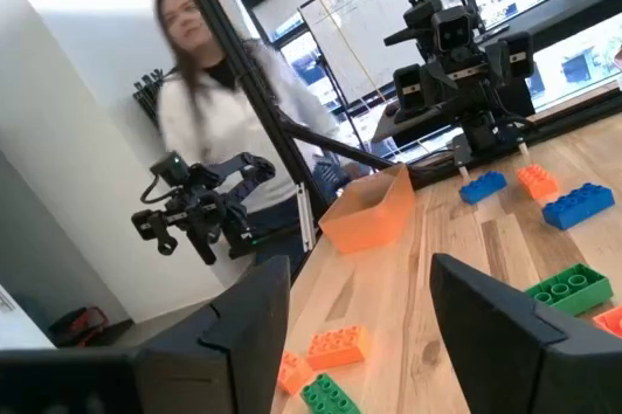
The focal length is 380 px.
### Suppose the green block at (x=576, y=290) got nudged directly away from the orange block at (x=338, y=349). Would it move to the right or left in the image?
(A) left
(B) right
(B) right

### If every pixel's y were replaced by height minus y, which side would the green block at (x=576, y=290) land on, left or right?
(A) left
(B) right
(B) right

